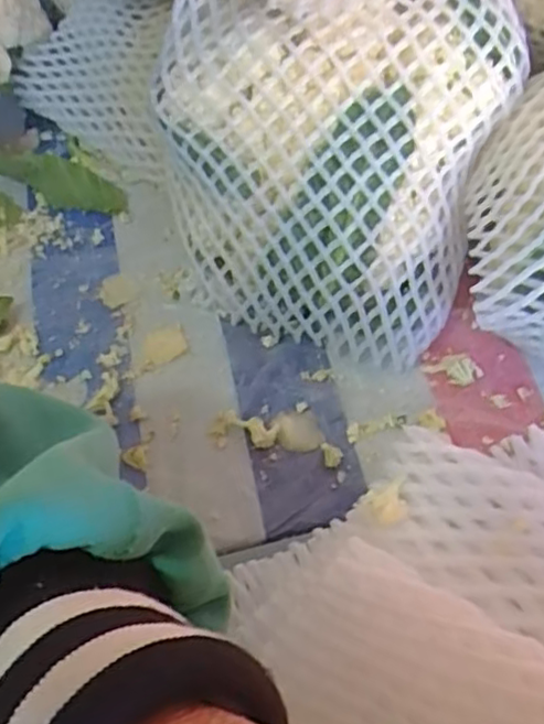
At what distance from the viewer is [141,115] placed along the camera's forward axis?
0.501 metres

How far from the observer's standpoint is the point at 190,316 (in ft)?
1.545

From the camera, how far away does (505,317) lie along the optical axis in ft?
1.270

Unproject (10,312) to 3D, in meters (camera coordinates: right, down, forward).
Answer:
(-0.168, -0.032, 0.477)

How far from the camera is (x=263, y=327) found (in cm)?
45.9

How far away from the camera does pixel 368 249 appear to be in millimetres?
401

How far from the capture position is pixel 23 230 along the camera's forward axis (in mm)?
521

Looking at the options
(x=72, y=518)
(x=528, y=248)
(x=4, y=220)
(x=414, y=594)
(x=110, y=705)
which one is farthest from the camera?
(x=4, y=220)

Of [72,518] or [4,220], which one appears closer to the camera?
[72,518]

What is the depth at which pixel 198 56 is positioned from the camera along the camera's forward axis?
405 millimetres

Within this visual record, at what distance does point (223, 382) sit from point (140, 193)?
0.187m

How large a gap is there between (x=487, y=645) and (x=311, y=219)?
0.237 meters

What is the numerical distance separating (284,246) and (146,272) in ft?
0.403

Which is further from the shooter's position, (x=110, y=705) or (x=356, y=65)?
(x=356, y=65)

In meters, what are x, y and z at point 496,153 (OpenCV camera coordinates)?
(0.123, -0.114, 0.403)

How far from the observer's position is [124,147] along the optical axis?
52.6cm

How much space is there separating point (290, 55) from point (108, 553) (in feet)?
0.991

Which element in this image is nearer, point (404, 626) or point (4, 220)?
point (404, 626)

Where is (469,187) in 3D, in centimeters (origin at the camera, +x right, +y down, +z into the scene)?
(11.2, -9.9, 41.7)

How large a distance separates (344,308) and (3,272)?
242mm

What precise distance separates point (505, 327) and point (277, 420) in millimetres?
137

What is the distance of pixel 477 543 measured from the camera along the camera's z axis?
11.33 inches

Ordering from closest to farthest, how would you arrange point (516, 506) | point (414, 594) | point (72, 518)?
1. point (72, 518)
2. point (414, 594)
3. point (516, 506)
